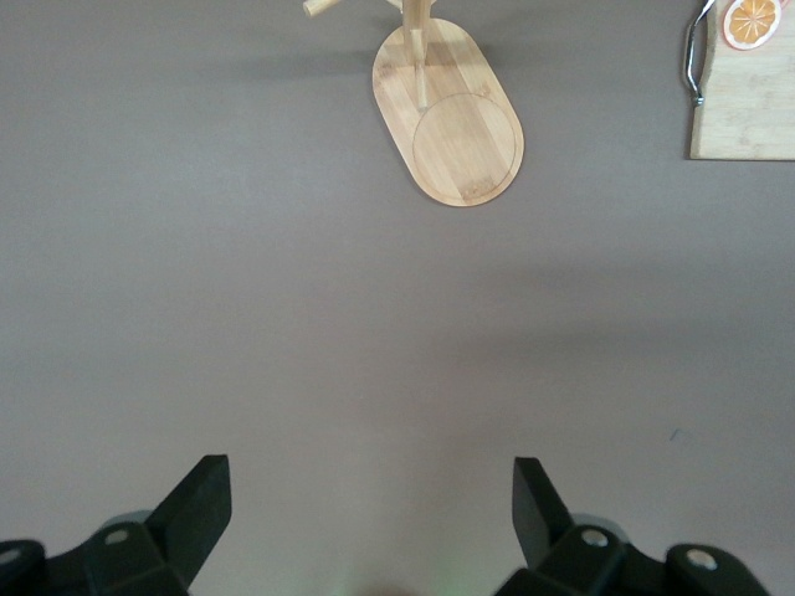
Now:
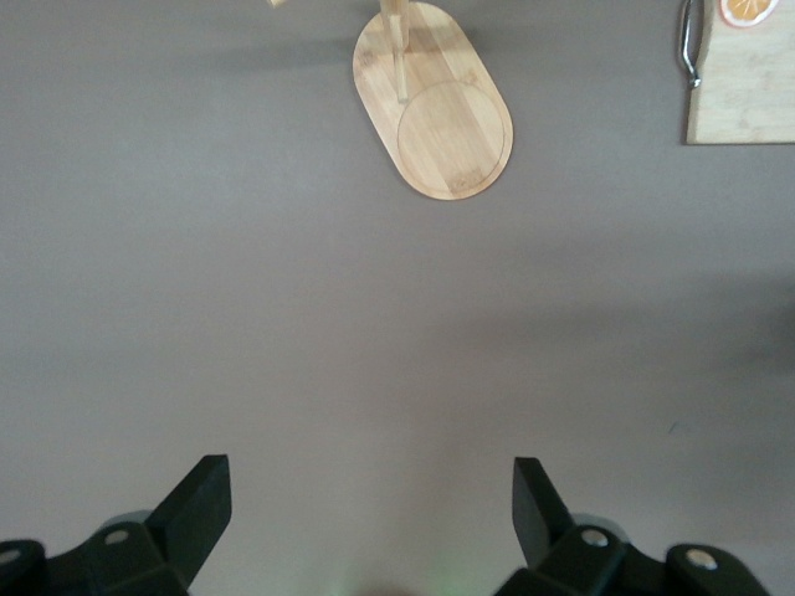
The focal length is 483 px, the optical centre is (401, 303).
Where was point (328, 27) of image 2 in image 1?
[350, 40]
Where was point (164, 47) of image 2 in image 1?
[193, 55]
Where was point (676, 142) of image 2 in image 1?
[680, 156]
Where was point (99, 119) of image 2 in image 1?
[128, 121]
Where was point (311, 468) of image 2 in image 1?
[318, 466]
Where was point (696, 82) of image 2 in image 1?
[699, 100]
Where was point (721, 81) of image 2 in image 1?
[723, 100]
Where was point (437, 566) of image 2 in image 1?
[440, 568]
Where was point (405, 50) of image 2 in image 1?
[424, 62]
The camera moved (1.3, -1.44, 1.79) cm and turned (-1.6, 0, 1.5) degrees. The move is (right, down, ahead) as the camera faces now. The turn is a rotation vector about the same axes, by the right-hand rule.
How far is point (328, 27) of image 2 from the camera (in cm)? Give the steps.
Match in image 1: (350, 40)
Lens distortion: small
With the camera's turn undone = (350, 40) rotated by (1.6, 0, -1.5) degrees = (342, 24)
Parallax in x = 342 - 328 = 14 px
Pixels from centre = 342 - 401 = -59 px
Depth = (focal length · move right - pixels from centre · move ahead) / parallax = (483 · 1.3 - (-59) · 1.79) / 14 = (627.9 - (-105.61)) / 14 = 733.51 / 14 = 52.4 cm
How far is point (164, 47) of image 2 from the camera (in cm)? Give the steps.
Match in image 1: (193, 55)
Lens distortion: small
With the camera's turn undone = (193, 55) rotated by (1.6, 0, -1.5) degrees = (183, 43)
Parallax in x = 183 - 164 = 19 px
Pixels from centre = 183 - 401 = -218 px
Depth = (focal length · move right - pixels from centre · move ahead) / parallax = (483 · 1.3 - (-218) · 1.79) / 19 = (627.9 - (-390.22)) / 19 = 1018.12 / 19 = 53.6 cm
